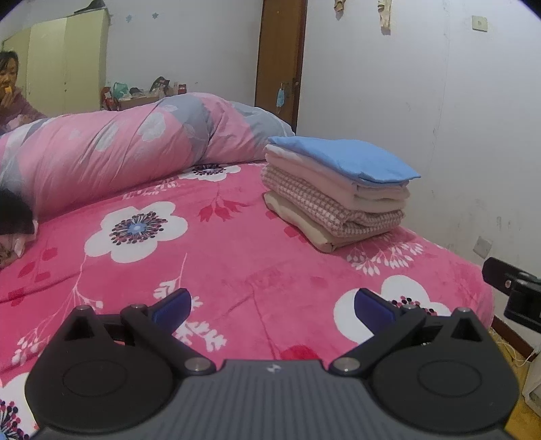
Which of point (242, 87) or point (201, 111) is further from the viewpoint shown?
point (242, 87)

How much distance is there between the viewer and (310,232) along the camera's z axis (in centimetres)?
50.6

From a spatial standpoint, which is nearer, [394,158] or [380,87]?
[394,158]

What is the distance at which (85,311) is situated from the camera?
7.8 centimetres

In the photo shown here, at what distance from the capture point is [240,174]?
33.12 inches

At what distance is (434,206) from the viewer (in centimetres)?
113.5

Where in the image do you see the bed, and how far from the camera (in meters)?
(237, 257), 0.460 meters

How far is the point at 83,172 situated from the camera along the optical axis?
53.5 centimetres

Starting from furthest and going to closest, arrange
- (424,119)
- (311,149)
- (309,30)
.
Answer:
(309,30) > (424,119) > (311,149)

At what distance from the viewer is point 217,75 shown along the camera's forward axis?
2277 millimetres

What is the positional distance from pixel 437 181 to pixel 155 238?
4.184ft

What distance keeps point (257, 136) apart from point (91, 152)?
60.8 centimetres

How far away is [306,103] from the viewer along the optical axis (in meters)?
1.88

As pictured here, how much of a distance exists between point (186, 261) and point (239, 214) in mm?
211

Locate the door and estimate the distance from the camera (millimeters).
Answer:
(281, 58), 1935 millimeters

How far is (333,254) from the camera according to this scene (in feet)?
1.57

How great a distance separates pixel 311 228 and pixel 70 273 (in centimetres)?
49.4

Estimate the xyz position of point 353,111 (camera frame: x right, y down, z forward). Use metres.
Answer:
(0.535, -0.793, 1.475)

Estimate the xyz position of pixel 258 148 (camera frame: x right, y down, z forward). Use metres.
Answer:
(-0.053, -0.326, 0.945)

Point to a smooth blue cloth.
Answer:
(345, 157)
